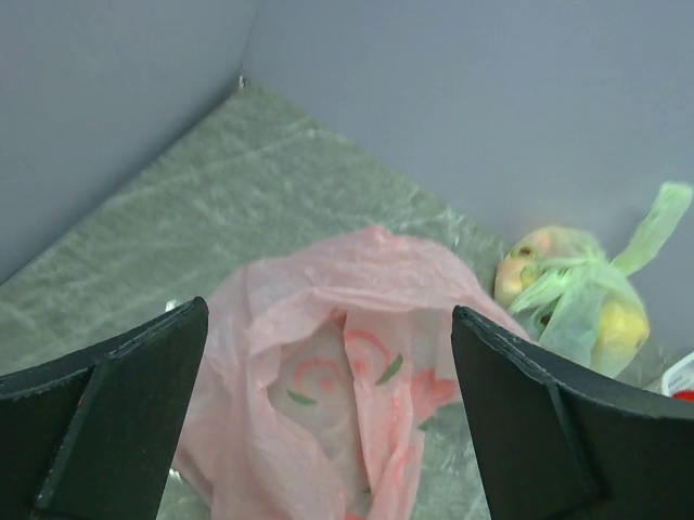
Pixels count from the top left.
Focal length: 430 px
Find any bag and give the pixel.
(347, 402)
